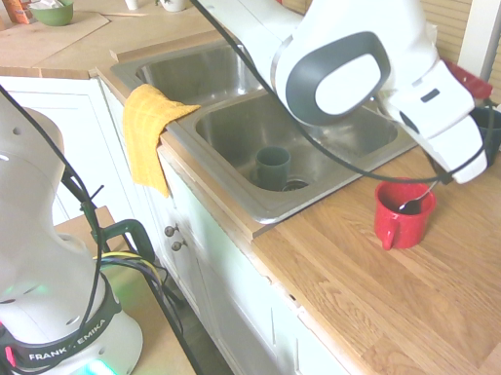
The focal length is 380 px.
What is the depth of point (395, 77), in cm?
40.4
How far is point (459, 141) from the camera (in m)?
0.402
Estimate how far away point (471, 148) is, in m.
0.407
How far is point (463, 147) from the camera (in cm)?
40.5
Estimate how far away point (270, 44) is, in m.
0.418
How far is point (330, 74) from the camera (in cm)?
35.3
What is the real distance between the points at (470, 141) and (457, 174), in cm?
4.0
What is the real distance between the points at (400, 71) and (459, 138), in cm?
9.4
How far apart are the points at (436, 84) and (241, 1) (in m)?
0.227
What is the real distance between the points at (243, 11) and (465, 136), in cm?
27.3
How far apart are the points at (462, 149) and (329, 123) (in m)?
0.145
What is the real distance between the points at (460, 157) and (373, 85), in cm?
12.7
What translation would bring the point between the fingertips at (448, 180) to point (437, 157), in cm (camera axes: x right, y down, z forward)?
-5.8, -3.5, -11.6
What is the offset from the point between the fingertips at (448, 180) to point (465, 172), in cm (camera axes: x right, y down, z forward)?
-3.8, -1.7, -14.9
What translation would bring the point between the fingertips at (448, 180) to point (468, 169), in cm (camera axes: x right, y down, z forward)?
-3.5, -2.1, -15.0
